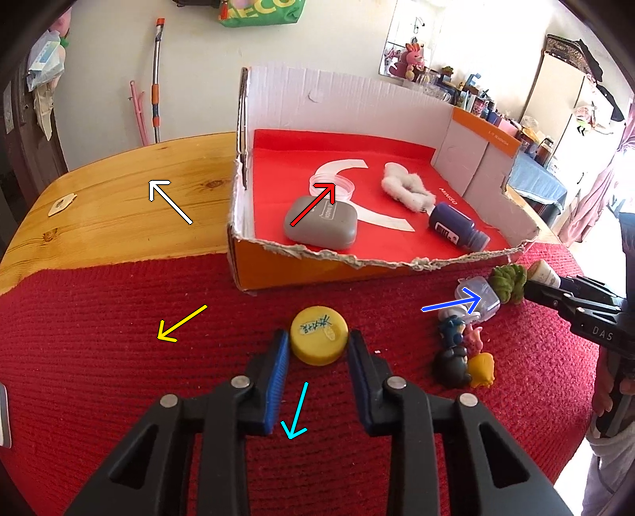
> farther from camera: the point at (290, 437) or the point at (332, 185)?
the point at (332, 185)
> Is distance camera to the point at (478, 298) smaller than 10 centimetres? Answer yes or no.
no
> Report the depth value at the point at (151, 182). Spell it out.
twenty-one centimetres
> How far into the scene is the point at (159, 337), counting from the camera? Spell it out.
eleven centimetres
